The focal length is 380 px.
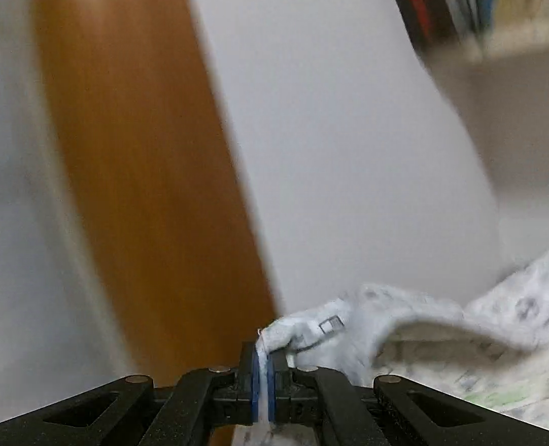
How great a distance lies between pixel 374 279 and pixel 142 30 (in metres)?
0.305

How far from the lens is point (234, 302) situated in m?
0.247

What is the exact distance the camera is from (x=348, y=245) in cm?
35.1

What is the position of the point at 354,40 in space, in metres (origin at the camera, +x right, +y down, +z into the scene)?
(0.091, -0.210, 0.395)

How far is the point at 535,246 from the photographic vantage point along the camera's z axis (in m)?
0.631

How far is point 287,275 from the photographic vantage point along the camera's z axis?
0.293 m

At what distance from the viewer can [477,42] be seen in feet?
1.447

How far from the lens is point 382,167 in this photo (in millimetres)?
403

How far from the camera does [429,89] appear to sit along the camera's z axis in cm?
50.7

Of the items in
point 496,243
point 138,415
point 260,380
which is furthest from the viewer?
point 496,243

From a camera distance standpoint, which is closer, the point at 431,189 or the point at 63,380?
the point at 63,380

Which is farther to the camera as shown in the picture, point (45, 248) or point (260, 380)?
point (45, 248)

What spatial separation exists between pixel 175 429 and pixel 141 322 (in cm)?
18.4

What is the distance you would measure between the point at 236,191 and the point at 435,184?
0.344m

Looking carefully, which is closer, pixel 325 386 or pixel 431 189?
pixel 325 386

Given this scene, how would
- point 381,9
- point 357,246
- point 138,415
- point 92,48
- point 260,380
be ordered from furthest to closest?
point 381,9 > point 357,246 > point 92,48 > point 260,380 > point 138,415

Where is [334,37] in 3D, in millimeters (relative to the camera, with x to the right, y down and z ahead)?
(64, -200, 371)

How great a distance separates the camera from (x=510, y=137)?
616 mm

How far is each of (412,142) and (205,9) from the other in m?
0.305

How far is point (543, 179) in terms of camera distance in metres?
0.588

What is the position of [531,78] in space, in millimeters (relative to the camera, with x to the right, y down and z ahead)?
(472, -280, 550)

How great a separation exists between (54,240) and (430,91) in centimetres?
51.6

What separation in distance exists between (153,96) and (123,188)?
0.063m
